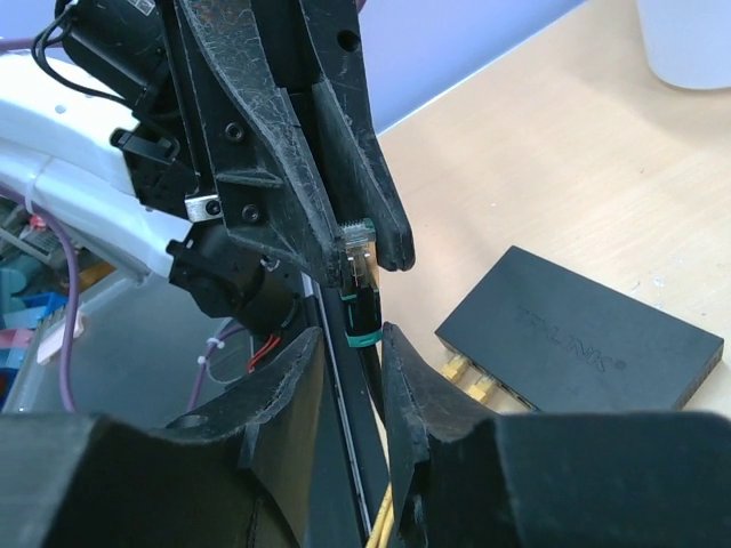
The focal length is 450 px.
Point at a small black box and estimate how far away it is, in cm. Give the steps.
Location: (572, 345)
Endpoints: (464, 300), (686, 399)
Size in pixels = √((686 − 464)² + (399 − 300)²) = 243 px
Actual size ≈ 15.7 cm
Distance = focal length × actual size / size in pixels = 450 × 15.7 / 243 = 29.1 cm
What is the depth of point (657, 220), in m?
0.344
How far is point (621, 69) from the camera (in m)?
0.457
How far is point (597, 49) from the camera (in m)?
0.493
